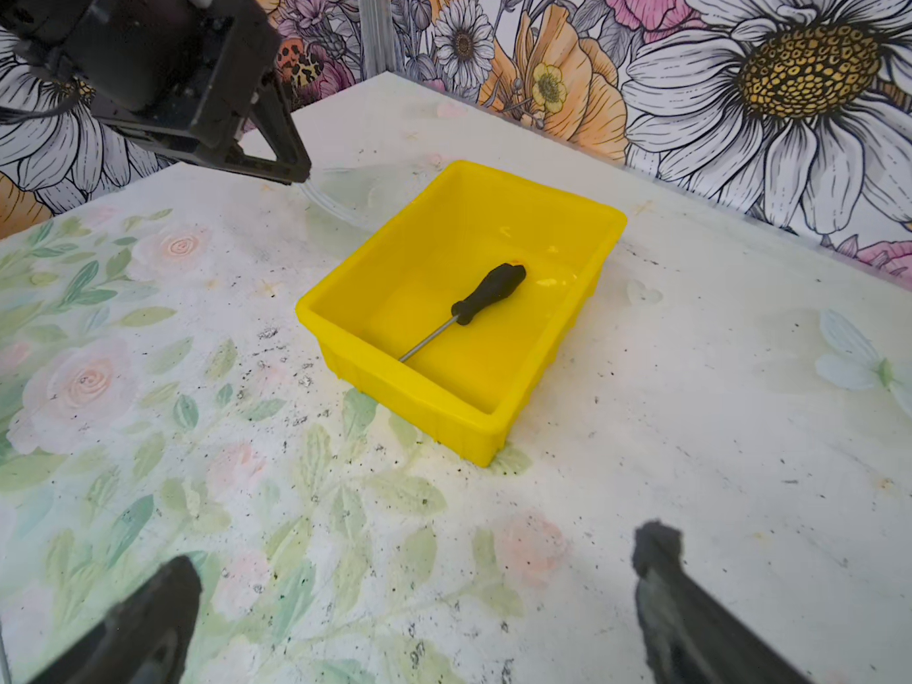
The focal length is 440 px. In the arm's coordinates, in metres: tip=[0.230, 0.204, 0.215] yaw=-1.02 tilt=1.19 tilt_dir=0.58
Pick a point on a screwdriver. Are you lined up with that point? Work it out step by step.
Screwdriver: at (505, 277)
Going straight down, the gripper lands at: (435, 678)
Offset right in the picture: about 0.075 m
Offset up in the picture: about 0.277 m
Picture right, in the arm's axes = (cos(yaw), sin(yaw)) = (cos(-1.02), sin(-1.02)) = (0.523, -0.852)
Picture up, in the arm's axes = (-sin(yaw), cos(yaw)) = (0.852, 0.523)
Move = offset right * picture right + offset up * picture up = 0.075 * (0.523, -0.852) + 0.277 * (0.852, 0.523) = (0.275, 0.081) m
Goal = tip + move = (0.230, 0.204) + (0.275, 0.081) = (0.505, 0.285) m
Distance to move = sqrt(0.275^2 + 0.081^2) = 0.287 m
Lined up (within 0.02 m)? 0.287 >= 0.02, so no
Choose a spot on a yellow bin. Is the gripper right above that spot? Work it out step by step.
Yellow bin: at (483, 219)
Going straight down, the gripper lands at: (435, 678)
Offset right in the picture: about 0.063 m
Offset up in the picture: about 0.356 m
Picture right, in the arm's axes = (cos(yaw), sin(yaw)) = (cos(-1.02), sin(-1.02)) = (0.523, -0.852)
Picture up, in the arm's axes = (-sin(yaw), cos(yaw)) = (0.852, 0.523)
Move = offset right * picture right + offset up * picture up = 0.063 * (0.523, -0.852) + 0.356 * (0.852, 0.523) = (0.336, 0.133) m
Goal = tip + move = (0.230, 0.204) + (0.336, 0.133) = (0.566, 0.337) m
Distance to move = sqrt(0.336^2 + 0.133^2) = 0.361 m
Lined up (within 0.02 m)? 0.361 >= 0.02, so no
